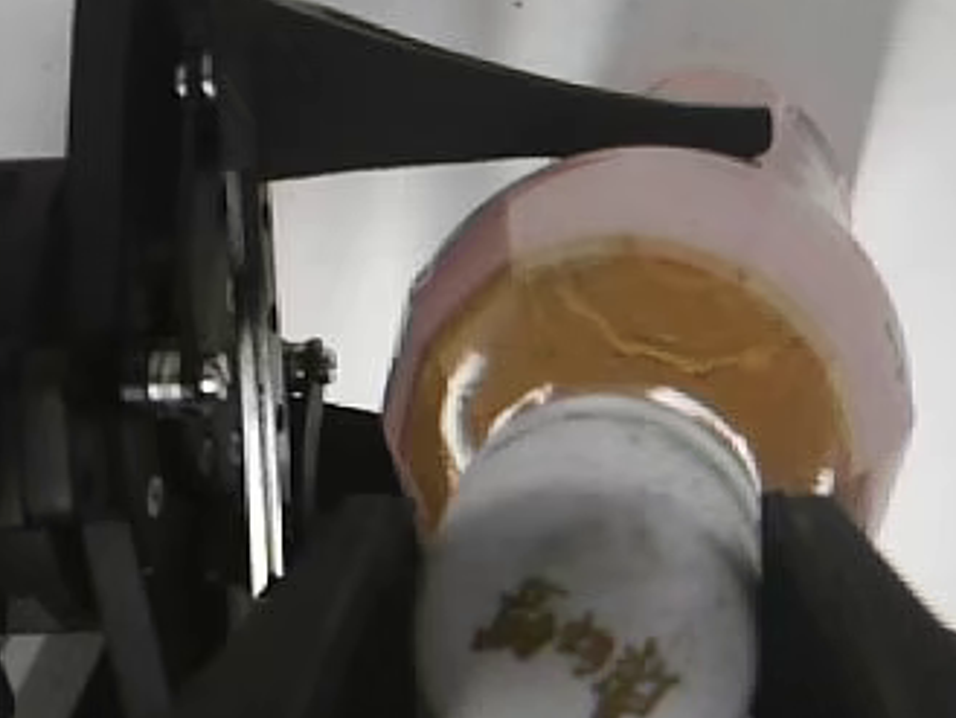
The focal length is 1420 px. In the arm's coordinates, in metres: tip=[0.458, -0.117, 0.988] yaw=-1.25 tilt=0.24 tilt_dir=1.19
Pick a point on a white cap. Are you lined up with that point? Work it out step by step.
White cap: pixel (594, 553)
Where the gripper would land: (591, 602)
Offset right in the image: about 0.001 m
Offset up in the image: about 0.008 m
Image right, in the arm's axes = (cos(yaw), sin(yaw)) = (cos(-1.25), sin(-1.25)) = (0.315, -0.949)
Image up, in the arm's axes = (-sin(yaw), cos(yaw)) = (0.949, 0.315)
Move = offset right * image right + offset up * image up = 0.001 * (0.315, -0.949) + 0.008 * (0.949, 0.315) = (0.008, 0.002) m
Target = tip + move = (0.458, -0.117) + (0.008, 0.002) = (0.466, -0.115) m
Distance to move = sqrt(0.008^2 + 0.002^2) = 0.008 m
Lined up (within 0.02 m)? 0.008 < 0.02, so yes
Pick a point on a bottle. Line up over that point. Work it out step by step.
Bottle: pixel (652, 341)
Where the gripper would land: (591, 602)
Offset right in the image: about 0.000 m
Offset up in the image: about 0.014 m
Image right, in the arm's axes = (cos(yaw), sin(yaw)) = (cos(-1.25), sin(-1.25)) = (0.315, -0.949)
Image up, in the arm's axes = (-sin(yaw), cos(yaw)) = (0.949, 0.315)
Move = offset right * image right + offset up * image up = 0.000 * (0.315, -0.949) + 0.014 * (0.949, 0.315) = (0.013, 0.004) m
Target = tip + move = (0.458, -0.117) + (0.013, 0.004) = (0.471, -0.113) m
Distance to move = sqrt(0.013^2 + 0.004^2) = 0.014 m
Lined up before moving (within 0.02 m)? 0.014 < 0.02, so yes
